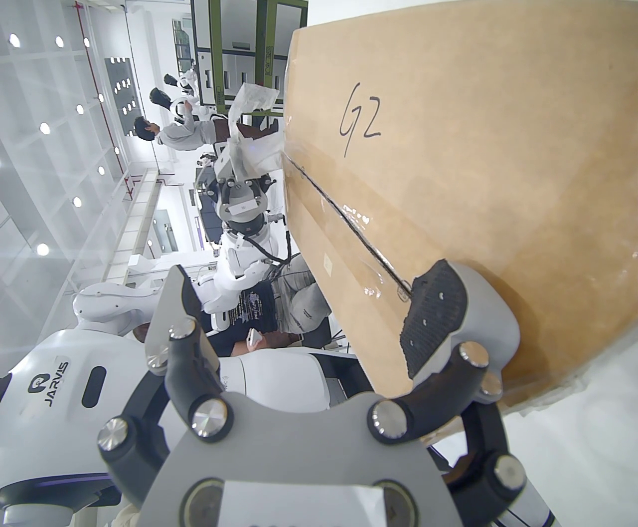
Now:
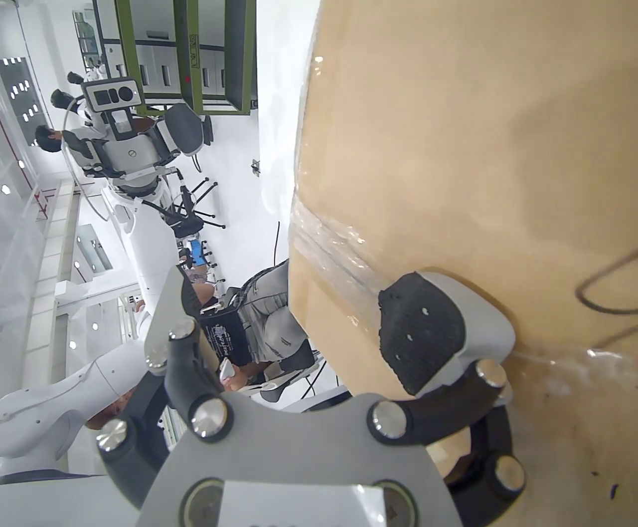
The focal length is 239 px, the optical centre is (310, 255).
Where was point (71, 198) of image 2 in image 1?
[154, 185]
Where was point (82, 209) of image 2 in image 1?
[162, 196]
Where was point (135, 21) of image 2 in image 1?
[224, 32]
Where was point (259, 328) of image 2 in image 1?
[287, 300]
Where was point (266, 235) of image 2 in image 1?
hidden
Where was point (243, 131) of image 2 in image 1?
hidden
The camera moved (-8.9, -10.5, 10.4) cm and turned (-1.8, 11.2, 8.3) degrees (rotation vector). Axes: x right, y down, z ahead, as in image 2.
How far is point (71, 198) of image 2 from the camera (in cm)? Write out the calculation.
Match in image 1: (154, 185)
Lens distortion: too large to triangulate
Depth by eye ~ 475.2 cm
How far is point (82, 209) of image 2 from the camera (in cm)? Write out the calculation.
Match in image 1: (162, 196)
Lens distortion: too large to triangulate
Depth by eye ~ 473.1 cm
